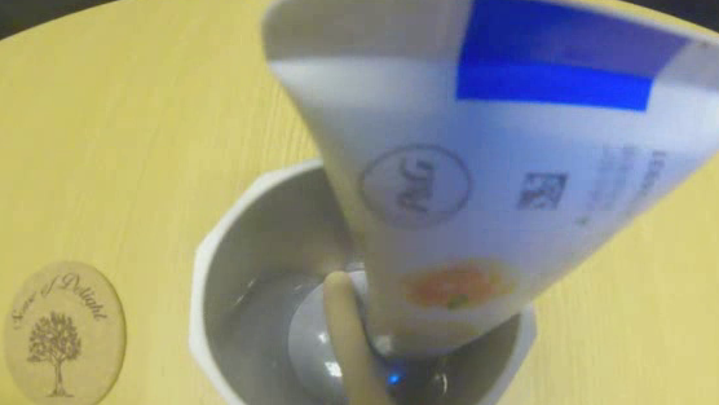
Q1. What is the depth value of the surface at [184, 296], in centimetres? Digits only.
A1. 18.8

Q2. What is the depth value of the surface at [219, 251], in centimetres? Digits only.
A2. 10.3

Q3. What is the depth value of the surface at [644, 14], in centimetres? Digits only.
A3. 32.0

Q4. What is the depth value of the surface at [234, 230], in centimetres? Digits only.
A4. 10.7

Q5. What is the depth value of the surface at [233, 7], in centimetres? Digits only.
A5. 31.5

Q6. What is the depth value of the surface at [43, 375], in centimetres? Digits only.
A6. 16.0

